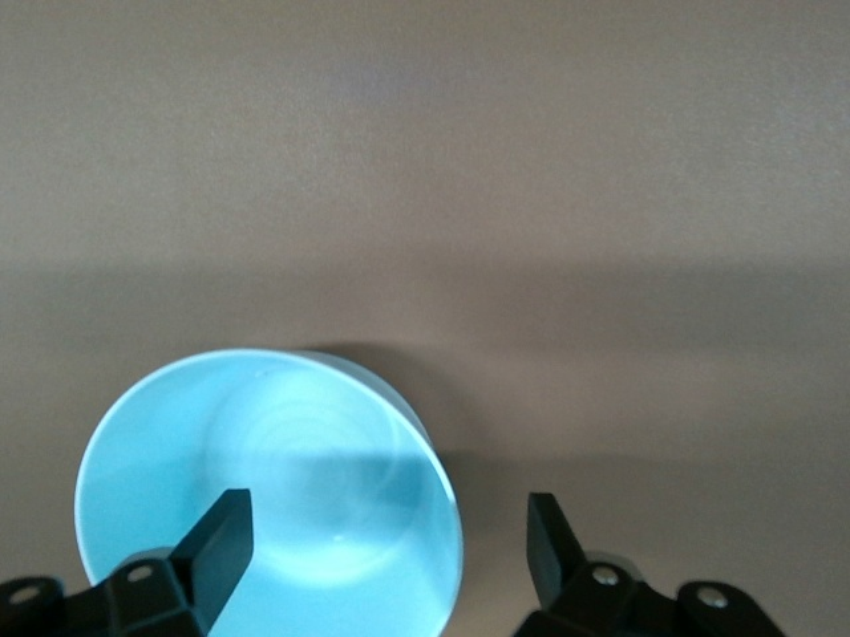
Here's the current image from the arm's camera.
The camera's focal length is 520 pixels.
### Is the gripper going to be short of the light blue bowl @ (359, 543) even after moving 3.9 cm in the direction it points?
No

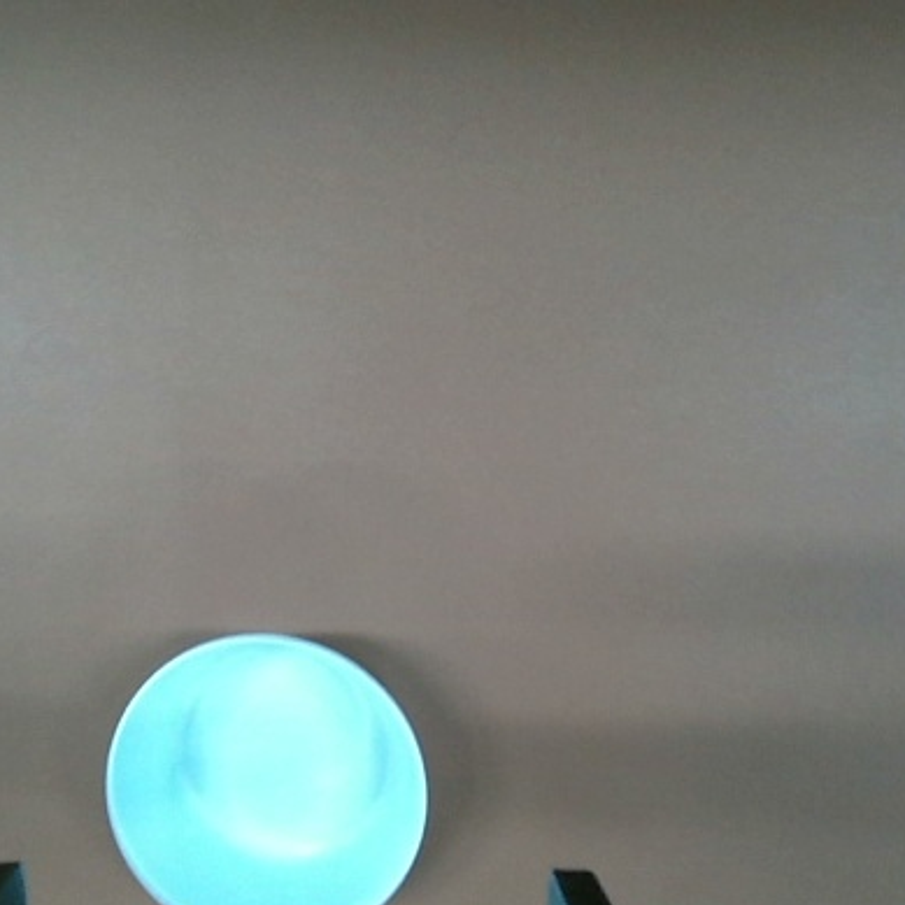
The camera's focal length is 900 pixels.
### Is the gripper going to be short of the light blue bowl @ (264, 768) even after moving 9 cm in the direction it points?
Yes

